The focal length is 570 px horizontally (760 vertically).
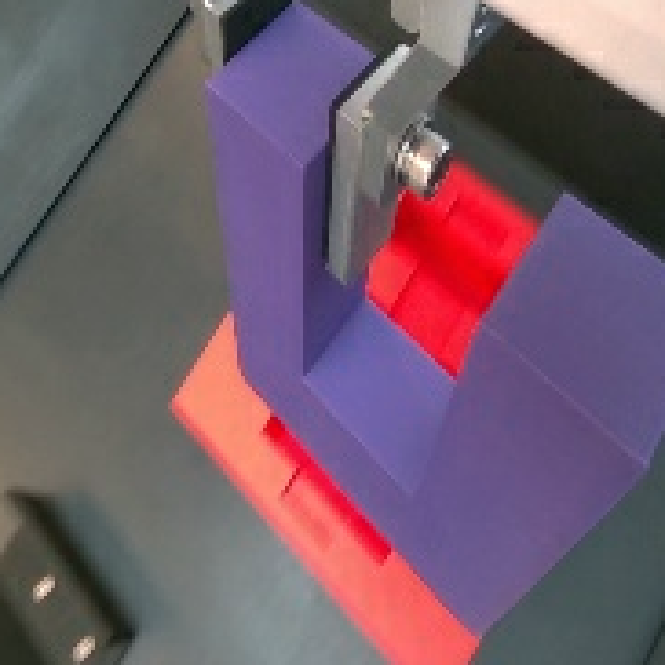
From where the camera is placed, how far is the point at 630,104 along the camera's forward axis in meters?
0.398

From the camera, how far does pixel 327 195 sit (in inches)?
4.90

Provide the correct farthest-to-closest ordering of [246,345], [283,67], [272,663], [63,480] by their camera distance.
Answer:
[63,480] → [272,663] → [246,345] → [283,67]

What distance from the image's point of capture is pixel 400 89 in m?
0.109

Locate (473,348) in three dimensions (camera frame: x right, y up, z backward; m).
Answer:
(0.024, -0.002, -0.103)

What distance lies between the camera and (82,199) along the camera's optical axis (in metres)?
0.514

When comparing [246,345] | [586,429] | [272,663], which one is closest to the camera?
[586,429]

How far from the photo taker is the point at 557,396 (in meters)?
0.095

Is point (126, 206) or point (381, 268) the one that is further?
point (126, 206)

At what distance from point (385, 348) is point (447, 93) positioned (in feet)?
1.197

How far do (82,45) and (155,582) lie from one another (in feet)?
1.204

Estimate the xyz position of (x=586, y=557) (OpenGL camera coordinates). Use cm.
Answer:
(17.0, -11.4, -40.7)

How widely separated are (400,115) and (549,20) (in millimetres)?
42

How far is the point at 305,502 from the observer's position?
0.390 meters

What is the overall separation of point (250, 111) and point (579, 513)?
0.278 feet

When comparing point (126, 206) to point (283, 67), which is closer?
point (283, 67)

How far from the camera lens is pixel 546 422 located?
100 millimetres

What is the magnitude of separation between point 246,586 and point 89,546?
5.20 inches

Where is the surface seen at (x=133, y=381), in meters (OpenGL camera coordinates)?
(-0.168, -0.031, -0.468)

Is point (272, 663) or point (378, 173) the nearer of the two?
point (378, 173)

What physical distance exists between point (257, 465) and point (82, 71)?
33.3 centimetres

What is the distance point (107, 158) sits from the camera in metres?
0.521

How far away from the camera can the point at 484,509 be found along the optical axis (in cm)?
12.8
